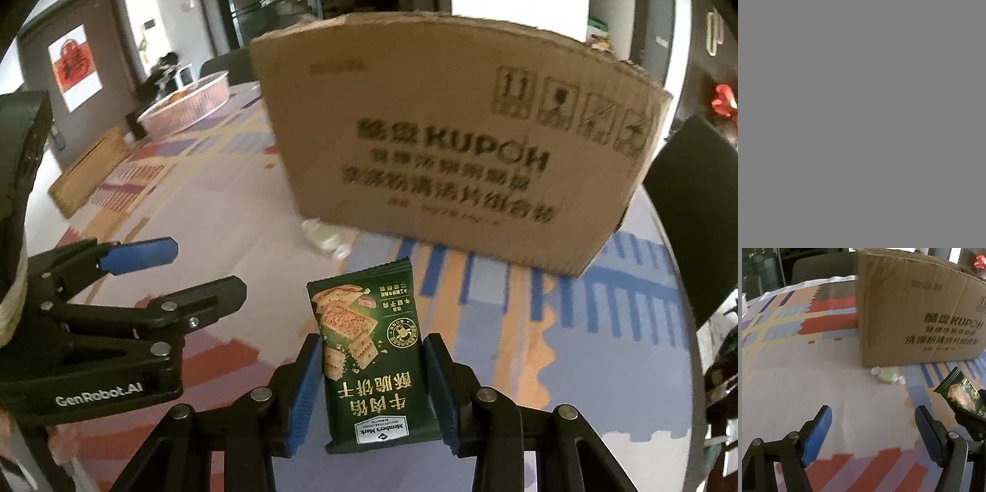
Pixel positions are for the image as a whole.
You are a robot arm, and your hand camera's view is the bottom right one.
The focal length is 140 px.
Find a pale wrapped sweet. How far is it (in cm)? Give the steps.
Pixel: (887, 374)
Endpoints: (871, 373), (904, 376)
Span in pixels = √((904 - 871)² + (376 - 373)²) = 33 px
Physical span ≈ 4.6 cm
Depth = focal length × physical span / span in pixels = 140 × 4.6 / 33 = 19.5 cm
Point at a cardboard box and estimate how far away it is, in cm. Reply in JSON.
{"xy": [923, 318], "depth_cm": 13.7}
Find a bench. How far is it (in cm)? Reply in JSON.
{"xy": [784, 375], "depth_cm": 18.8}
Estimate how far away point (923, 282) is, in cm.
10.2
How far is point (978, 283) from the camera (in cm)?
9.7
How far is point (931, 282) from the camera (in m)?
0.102
